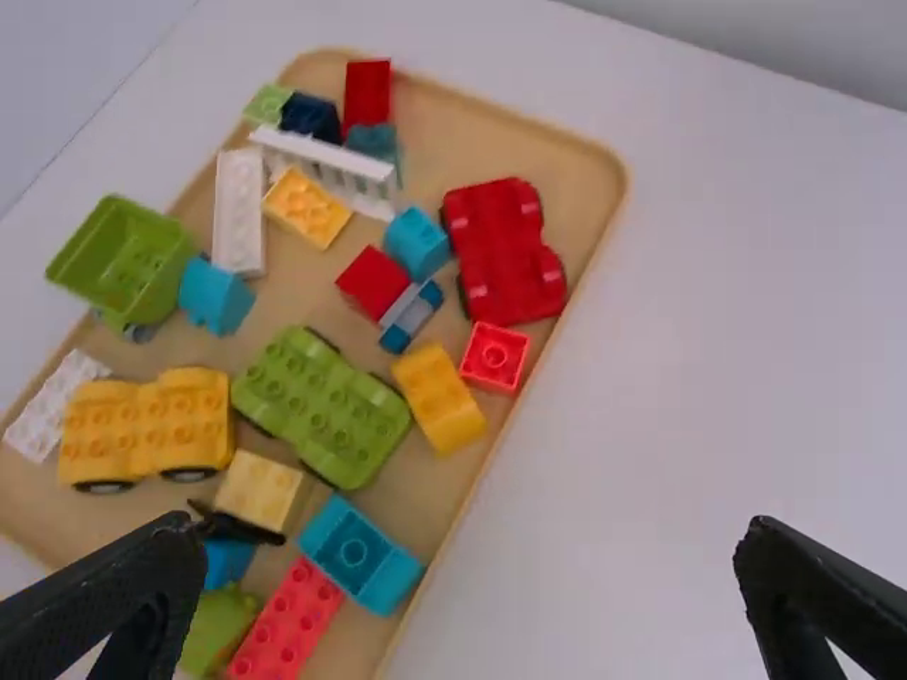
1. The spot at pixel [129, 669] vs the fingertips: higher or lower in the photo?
Lower
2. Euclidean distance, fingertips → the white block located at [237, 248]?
0.309 m
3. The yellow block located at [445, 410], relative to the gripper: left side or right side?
Left
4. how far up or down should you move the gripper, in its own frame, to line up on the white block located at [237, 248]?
0.026 m down
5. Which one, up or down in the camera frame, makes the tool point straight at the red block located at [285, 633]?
Down
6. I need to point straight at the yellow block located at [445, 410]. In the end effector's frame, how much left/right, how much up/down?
0.011 m left, then 0.090 m down
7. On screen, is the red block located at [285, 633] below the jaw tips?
Yes
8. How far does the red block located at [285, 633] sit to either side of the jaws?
0.090 m left
